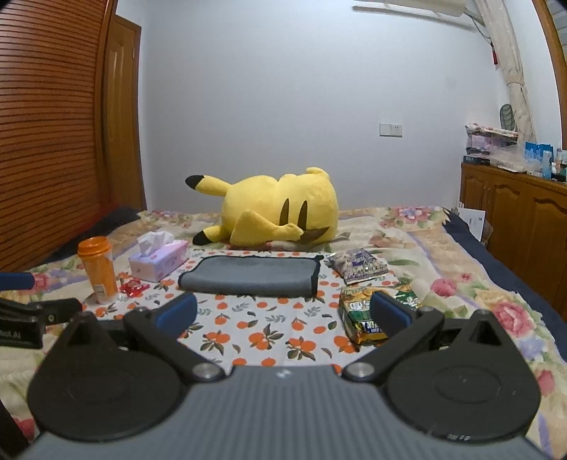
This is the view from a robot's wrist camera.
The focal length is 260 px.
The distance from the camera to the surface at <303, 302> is 0.50 meters.
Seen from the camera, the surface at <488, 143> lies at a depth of 1.30 meters.
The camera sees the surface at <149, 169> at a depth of 2.00 meters.
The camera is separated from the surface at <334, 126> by 1.72 meters.
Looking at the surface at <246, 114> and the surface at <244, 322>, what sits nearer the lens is the surface at <244, 322>.
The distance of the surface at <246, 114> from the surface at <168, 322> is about 1.92 meters.
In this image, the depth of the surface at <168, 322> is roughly 0.10 meters.
